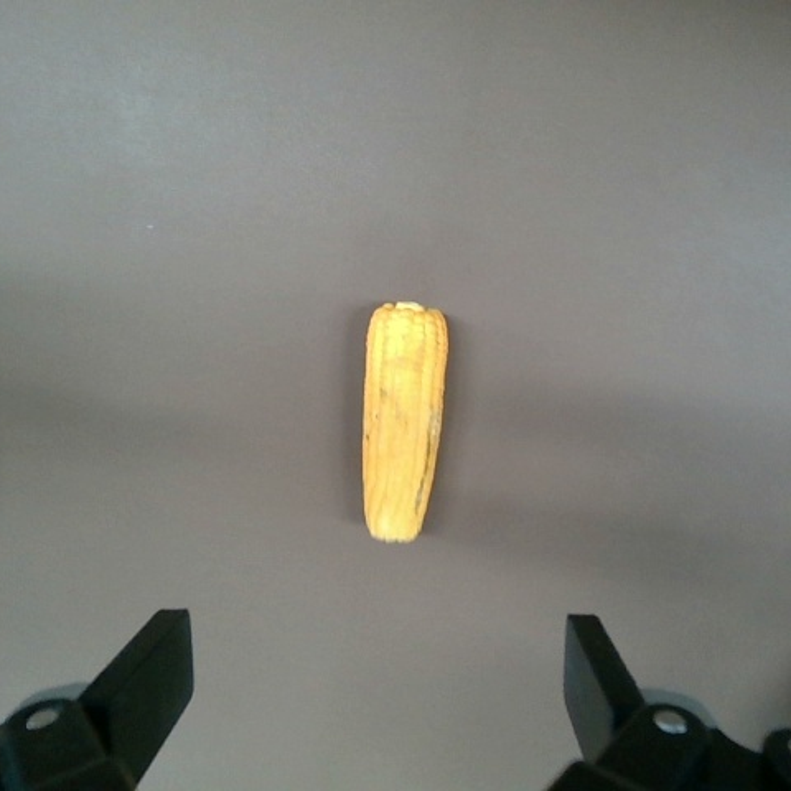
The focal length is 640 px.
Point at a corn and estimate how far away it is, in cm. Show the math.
Location: (406, 333)
Opposite edges: (396, 541), (409, 301)
Size in pixels = √((409 - 396)² + (541 - 301)²) = 240 px
True size ≈ 15.4 cm
Distance from the camera = focal length × true size / size in pixels = 640 × 15.4 / 240 = 41.1 cm
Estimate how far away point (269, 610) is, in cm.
47.1
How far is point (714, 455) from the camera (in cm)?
44.0
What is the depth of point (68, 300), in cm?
42.1
